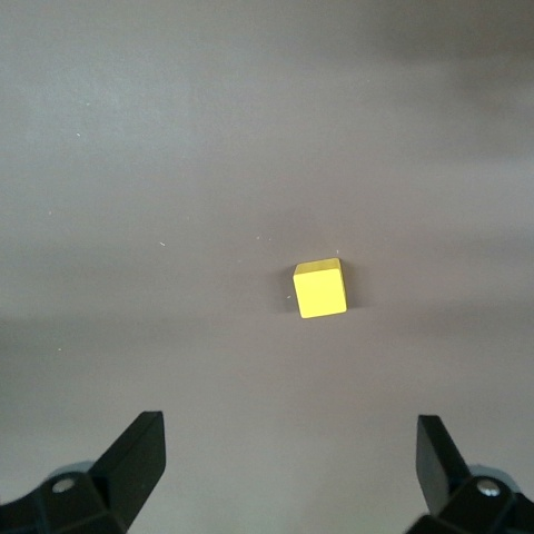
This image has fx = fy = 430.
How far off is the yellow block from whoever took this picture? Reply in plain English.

Approximately 17.6 inches.

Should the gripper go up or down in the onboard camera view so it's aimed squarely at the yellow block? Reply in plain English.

Shift up, then it points at the yellow block.

